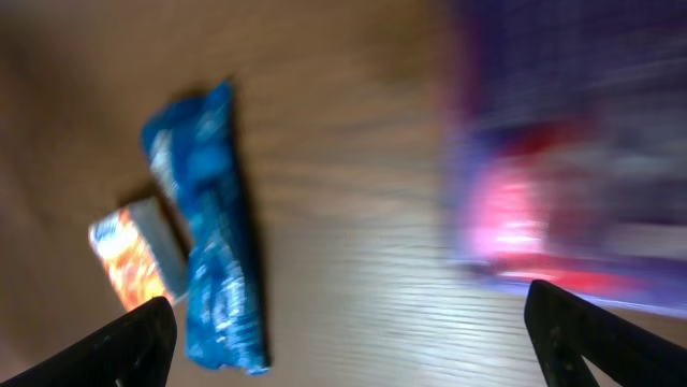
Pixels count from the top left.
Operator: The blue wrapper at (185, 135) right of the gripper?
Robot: Nope.
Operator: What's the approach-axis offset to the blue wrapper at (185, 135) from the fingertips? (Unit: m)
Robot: 0.108
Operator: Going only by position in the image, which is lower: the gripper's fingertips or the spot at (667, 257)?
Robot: The gripper's fingertips.
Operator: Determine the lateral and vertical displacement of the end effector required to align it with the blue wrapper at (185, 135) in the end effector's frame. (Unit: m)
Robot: 0.083 to the left and 0.022 up
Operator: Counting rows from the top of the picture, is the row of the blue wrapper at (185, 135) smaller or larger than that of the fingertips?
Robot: Smaller.
